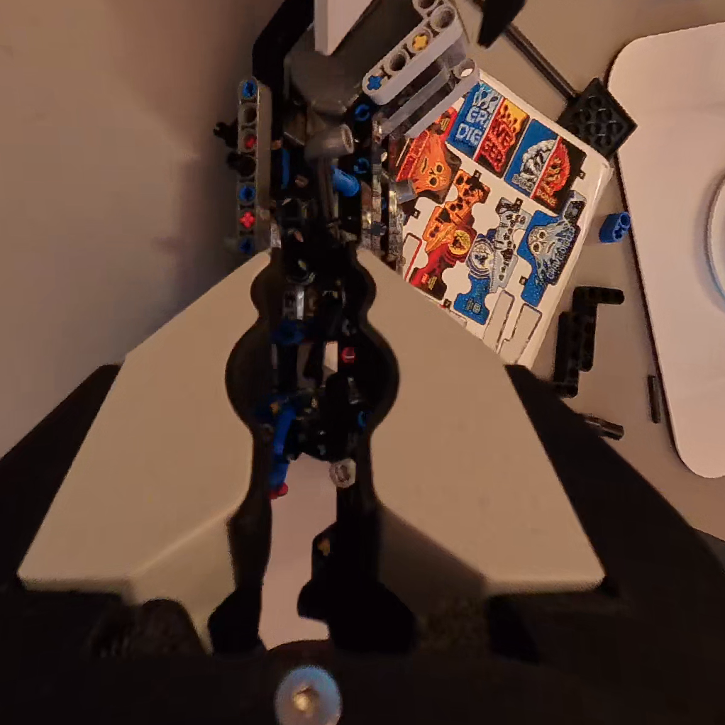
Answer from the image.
Query: which one closer to camera, point (25, 225) or point (307, 486)?
Result: point (25, 225)
Query: Check: point (162, 414) nearer than 5.2 cm to camera? Yes or no?
Result: no
Query: how far is it point (25, 225) to point (291, 9)
(in cm)
Result: 11.1
Query: Is point (471, 437) less than 10 cm out from the lens? Yes or no?
Result: yes
Query: How far back from the lens is point (291, 9)? (in cm)
Result: 16.4
Query: Could you estimate how far point (242, 339) is from the camera? (in cm)
Result: 9.8
Query: I'd like the distance from the camera to point (497, 672). (in cm)
Result: 5.6
Query: Quick check: how far is point (242, 339) from point (307, 486)? (in cm)
Result: 14.3
